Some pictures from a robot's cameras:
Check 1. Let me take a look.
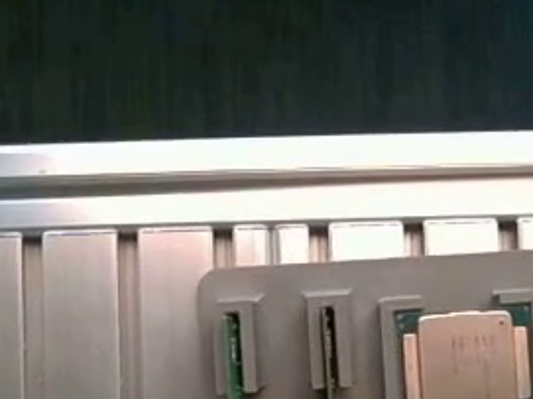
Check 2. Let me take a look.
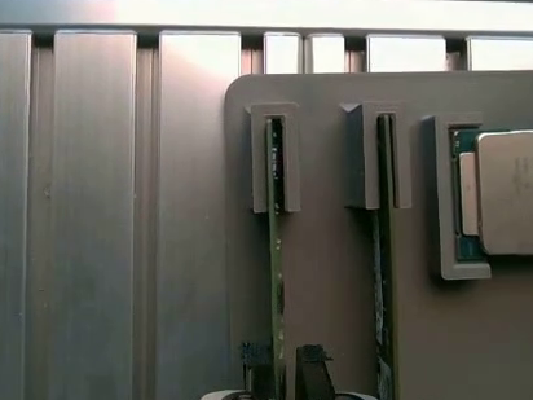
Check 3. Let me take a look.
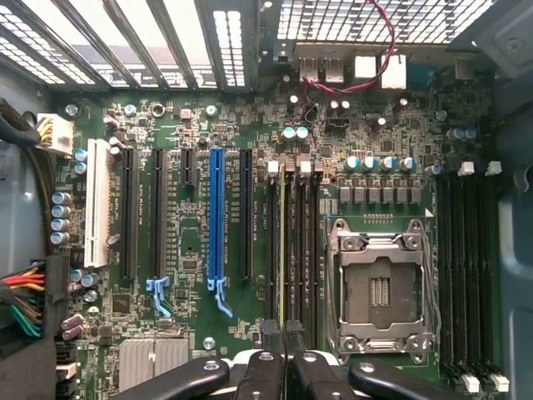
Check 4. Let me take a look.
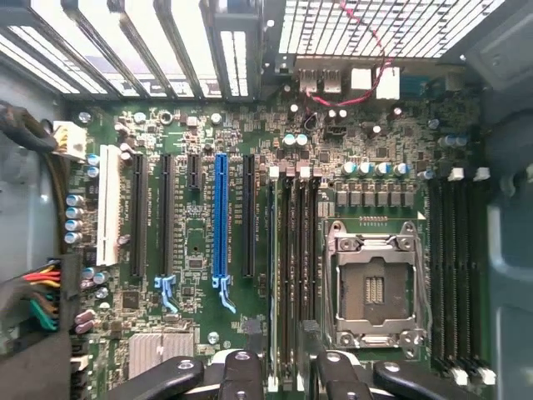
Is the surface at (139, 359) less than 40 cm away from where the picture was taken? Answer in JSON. {"answer": true}
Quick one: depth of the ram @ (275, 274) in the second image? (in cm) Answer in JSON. {"answer_cm": 16.5}
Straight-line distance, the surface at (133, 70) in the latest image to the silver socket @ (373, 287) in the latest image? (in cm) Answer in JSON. {"answer_cm": 22.8}
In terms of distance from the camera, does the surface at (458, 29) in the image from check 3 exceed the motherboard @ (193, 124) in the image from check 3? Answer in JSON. {"answer": false}
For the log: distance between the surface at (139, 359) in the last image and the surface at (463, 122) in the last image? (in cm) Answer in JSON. {"answer_cm": 31.0}
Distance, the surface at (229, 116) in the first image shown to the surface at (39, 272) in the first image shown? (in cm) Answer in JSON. {"answer_cm": 88.5}
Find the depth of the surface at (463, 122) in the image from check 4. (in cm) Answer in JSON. {"answer_cm": 26.3}
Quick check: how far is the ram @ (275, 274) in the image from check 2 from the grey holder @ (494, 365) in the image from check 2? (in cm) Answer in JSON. {"answer_cm": 9.3}
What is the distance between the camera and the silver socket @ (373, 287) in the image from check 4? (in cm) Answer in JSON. {"answer_cm": 25.0}
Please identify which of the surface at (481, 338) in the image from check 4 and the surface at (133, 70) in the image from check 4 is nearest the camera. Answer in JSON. {"answer": "surface at (133, 70) in the image from check 4"}
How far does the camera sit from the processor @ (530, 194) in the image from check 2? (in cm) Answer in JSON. {"answer_cm": 17.6}
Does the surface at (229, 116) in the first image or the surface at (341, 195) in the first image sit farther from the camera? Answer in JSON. {"answer": "surface at (229, 116) in the first image"}
